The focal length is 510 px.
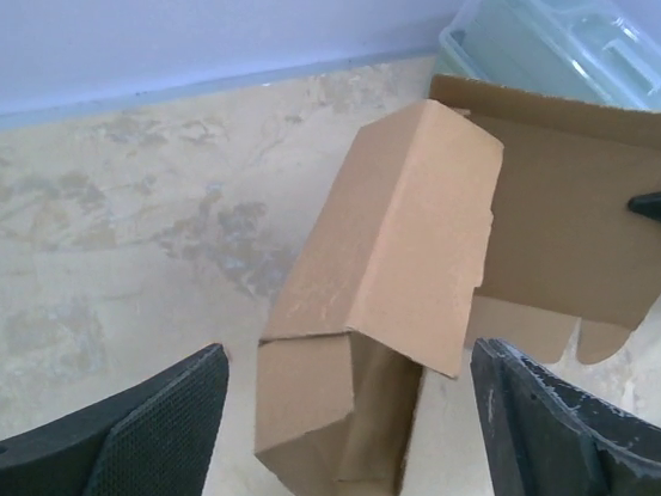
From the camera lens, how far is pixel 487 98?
1.109 feet

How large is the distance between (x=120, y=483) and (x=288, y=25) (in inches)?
28.76

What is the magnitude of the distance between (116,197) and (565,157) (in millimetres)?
452

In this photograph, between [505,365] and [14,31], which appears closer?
[505,365]

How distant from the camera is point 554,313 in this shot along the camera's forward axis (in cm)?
54.6

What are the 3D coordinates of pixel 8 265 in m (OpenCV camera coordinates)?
(-0.297, 0.017, 0.509)

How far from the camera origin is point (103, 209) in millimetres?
563

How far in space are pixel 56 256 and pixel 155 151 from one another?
165mm

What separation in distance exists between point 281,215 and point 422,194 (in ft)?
1.119

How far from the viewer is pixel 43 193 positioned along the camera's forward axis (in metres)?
0.557

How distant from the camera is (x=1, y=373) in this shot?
45.9cm

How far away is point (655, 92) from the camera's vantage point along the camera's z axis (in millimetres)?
575

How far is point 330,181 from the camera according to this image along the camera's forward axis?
65.9 cm

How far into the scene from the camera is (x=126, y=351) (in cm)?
49.1

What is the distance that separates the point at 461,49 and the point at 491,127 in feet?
1.233

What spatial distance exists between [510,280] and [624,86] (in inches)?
10.59

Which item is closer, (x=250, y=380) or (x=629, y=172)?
(x=250, y=380)

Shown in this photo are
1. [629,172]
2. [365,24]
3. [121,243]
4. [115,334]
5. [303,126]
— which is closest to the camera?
[629,172]

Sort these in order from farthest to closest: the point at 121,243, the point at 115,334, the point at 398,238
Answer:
the point at 121,243, the point at 115,334, the point at 398,238

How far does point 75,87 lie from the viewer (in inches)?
24.72

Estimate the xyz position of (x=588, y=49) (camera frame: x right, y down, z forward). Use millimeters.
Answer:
(306, -235, 581)

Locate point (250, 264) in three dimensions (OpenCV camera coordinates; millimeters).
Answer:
(-85, 19, 569)

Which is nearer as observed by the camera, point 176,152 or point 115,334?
point 115,334
